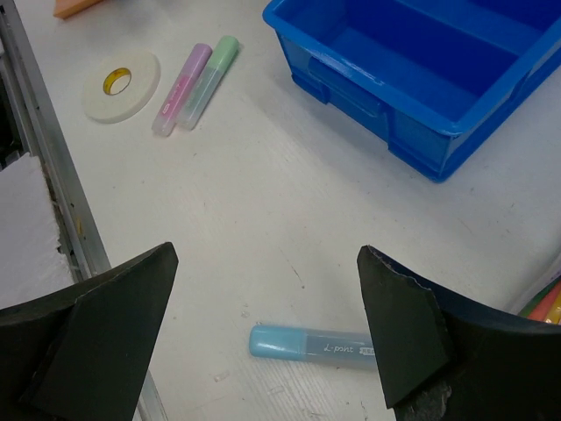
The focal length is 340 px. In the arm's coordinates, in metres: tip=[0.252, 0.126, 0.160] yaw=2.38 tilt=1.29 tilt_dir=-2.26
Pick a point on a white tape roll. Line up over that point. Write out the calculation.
White tape roll: pixel (103, 105)
Spot straight below the gripper: (318, 302)
Error right in the picture ≈ -0.259 m
Error up in the picture ≈ 0.246 m
Picture right, in the arm's axes = (cos(yaw), sin(yaw)) = (cos(2.38), sin(2.38)) = (-0.724, 0.690)
Picture up, in the arm's axes = (-sin(yaw), cos(yaw)) = (-0.690, -0.724)
Move = error right * picture right + error up * picture up = -0.259 * (-0.724, 0.690) + 0.246 * (-0.690, -0.724) = (0.018, -0.357) m
Goal = tip + move = (0.252, 0.126) + (0.018, -0.357) = (0.270, -0.231) m
Distance to move = sqrt(0.018^2 + (-0.357)^2) = 0.357 m
Lined up to begin with (within 0.02 m)? 0.357 >= 0.02, so no
